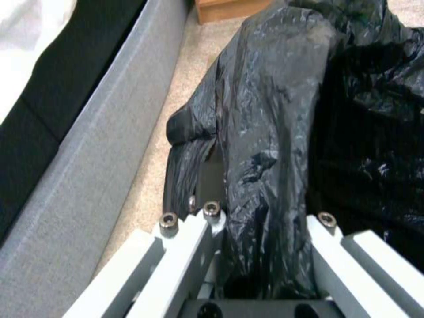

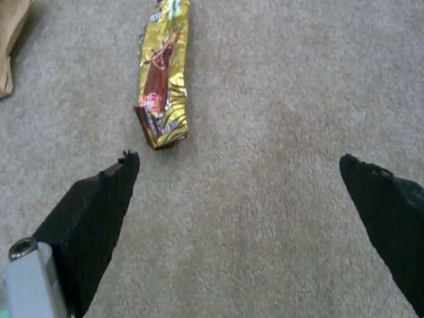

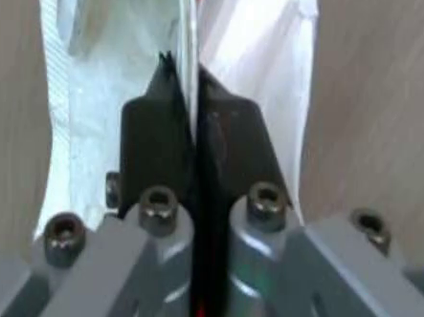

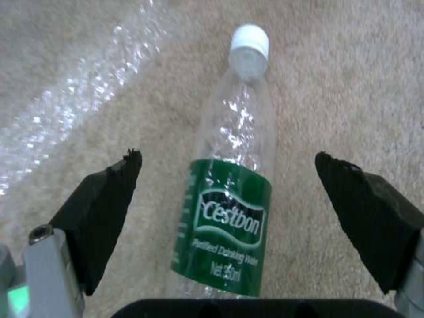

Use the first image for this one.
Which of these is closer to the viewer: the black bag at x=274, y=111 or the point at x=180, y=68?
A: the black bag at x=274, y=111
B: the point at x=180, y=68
A: the black bag at x=274, y=111

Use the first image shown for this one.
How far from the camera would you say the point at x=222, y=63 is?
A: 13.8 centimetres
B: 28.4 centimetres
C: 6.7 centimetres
A: 13.8 centimetres

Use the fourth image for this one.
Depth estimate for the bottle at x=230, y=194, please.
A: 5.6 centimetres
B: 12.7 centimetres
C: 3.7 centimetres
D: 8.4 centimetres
B: 12.7 centimetres

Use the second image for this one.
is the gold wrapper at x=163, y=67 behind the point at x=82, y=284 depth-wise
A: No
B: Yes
B: Yes

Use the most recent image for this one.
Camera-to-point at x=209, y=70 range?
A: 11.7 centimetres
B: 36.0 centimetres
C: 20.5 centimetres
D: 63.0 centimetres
C: 20.5 centimetres

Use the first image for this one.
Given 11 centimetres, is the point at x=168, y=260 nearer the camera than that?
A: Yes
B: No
A: Yes

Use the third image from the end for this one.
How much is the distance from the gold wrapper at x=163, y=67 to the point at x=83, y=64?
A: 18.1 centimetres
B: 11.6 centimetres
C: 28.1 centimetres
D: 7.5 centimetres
B: 11.6 centimetres

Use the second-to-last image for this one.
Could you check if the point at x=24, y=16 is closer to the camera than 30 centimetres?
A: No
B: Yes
B: Yes

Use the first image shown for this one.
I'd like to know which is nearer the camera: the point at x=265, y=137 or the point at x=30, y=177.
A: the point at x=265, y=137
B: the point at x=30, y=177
A: the point at x=265, y=137

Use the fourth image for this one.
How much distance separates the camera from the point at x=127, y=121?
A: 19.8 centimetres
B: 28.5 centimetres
A: 19.8 centimetres

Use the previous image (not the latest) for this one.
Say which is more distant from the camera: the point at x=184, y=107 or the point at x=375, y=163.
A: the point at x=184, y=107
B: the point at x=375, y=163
B: the point at x=375, y=163

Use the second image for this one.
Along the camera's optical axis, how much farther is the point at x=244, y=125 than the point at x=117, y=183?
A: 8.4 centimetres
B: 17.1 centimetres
B: 17.1 centimetres

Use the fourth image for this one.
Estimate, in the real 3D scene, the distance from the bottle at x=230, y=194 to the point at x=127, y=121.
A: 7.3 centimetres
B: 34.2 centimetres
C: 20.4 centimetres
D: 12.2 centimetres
D: 12.2 centimetres

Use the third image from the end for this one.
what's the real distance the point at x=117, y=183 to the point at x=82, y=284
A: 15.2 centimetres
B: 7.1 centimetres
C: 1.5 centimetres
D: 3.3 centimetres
D: 3.3 centimetres

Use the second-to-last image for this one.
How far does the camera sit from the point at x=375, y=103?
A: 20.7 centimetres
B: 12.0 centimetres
A: 20.7 centimetres

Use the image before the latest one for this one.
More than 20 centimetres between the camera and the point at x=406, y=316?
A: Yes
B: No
B: No

